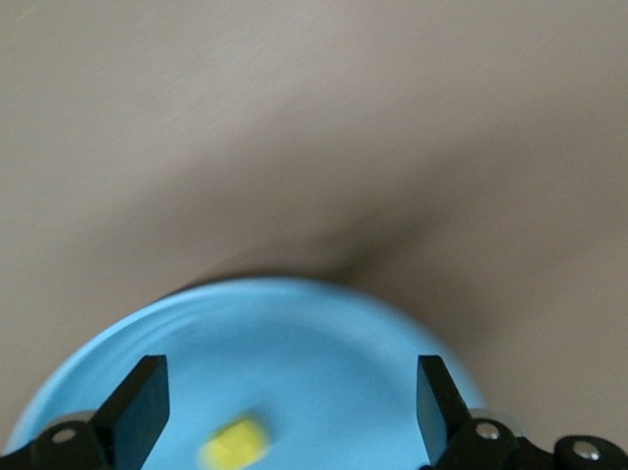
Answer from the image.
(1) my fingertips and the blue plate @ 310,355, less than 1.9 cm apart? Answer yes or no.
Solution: No.
